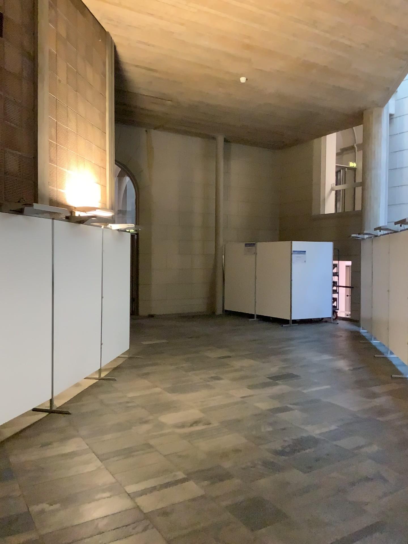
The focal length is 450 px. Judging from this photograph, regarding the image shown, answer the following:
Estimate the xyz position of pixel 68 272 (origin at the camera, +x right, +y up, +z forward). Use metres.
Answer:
(-1.43, -0.06, 4.78)

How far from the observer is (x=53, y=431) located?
3.96 m

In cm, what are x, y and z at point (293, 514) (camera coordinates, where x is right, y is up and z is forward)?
(55, -151, 275)

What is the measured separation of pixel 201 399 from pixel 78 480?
74.6 inches

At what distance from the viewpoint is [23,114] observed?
444 centimetres

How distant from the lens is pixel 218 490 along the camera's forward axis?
2.99 m

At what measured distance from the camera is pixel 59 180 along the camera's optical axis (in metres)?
4.95

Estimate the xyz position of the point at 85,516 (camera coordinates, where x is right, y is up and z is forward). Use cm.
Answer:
(-71, -150, 270)

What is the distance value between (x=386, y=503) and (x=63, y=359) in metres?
3.27

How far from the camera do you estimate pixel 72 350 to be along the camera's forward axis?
195 inches

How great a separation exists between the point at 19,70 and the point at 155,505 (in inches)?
159

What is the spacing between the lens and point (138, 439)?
12.4 feet

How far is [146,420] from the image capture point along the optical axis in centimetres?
422

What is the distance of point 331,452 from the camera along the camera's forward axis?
3.58 meters

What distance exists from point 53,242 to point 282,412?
2.82 meters

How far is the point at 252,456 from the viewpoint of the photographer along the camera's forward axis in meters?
3.50
